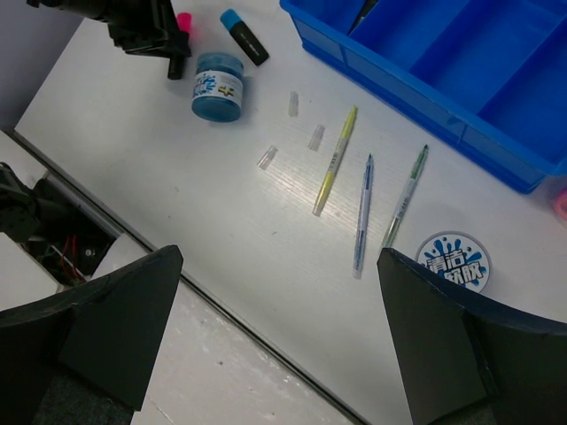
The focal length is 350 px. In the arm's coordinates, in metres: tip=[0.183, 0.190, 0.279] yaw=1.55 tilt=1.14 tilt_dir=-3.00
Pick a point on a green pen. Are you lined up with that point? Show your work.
Green pen: pixel (418, 167)
Going straight down, the gripper lands at: (364, 280)
Gap right in the picture ≈ 0.067 m
Gap up in the picture ≈ 0.123 m
Picture right, in the arm's axes = (cos(yaw), sin(yaw)) = (cos(1.55), sin(1.55)) = (0.021, 1.000)
Picture up, in the arm's axes = (-sin(yaw), cos(yaw)) = (-1.000, 0.021)
Move = gap right * picture right + gap up * picture up = 0.067 * (0.021, 1.000) + 0.123 * (-1.000, 0.021) = (-0.122, 0.070) m
New position = tip + move = (0.183, 0.190) + (-0.122, 0.070) = (0.061, 0.260) m
Length of the move = sqrt((-0.122)^2 + 0.070^2) = 0.141 m
Lined up (within 0.02 m)? 0.141 >= 0.02, so no
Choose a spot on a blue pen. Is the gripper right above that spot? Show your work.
Blue pen: pixel (368, 174)
Going straight down, the gripper lands at: (364, 280)
Gap right in the picture ≈ 0.012 m
Gap up in the picture ≈ 0.121 m
Picture right, in the arm's axes = (cos(yaw), sin(yaw)) = (cos(1.55), sin(1.55)) = (0.021, 1.000)
Picture up, in the arm's axes = (-sin(yaw), cos(yaw)) = (-1.000, 0.021)
Move = gap right * picture right + gap up * picture up = 0.012 * (0.021, 1.000) + 0.121 * (-1.000, 0.021) = (-0.121, 0.015) m
New position = tip + move = (0.183, 0.190) + (-0.121, 0.015) = (0.062, 0.205) m
Length of the move = sqrt((-0.121)^2 + 0.015^2) = 0.122 m
Lined up (within 0.02 m)? 0.122 >= 0.02, so no
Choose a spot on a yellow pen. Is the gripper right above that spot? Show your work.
Yellow pen: pixel (347, 130)
Going straight down, the gripper lands at: (364, 280)
Gap right in the picture ≈ -0.010 m
Gap up in the picture ≈ 0.180 m
Picture right, in the arm's axes = (cos(yaw), sin(yaw)) = (cos(1.55), sin(1.55)) = (0.021, 1.000)
Picture up, in the arm's axes = (-sin(yaw), cos(yaw)) = (-1.000, 0.021)
Move = gap right * picture right + gap up * picture up = -0.010 * (0.021, 1.000) + 0.180 * (-1.000, 0.021) = (-0.180, -0.006) m
New position = tip + move = (0.183, 0.190) + (-0.180, -0.006) = (0.003, 0.184) m
Length of the move = sqrt((-0.180)^2 + (-0.006)^2) = 0.180 m
Lined up (within 0.02 m)? 0.180 >= 0.02, so no
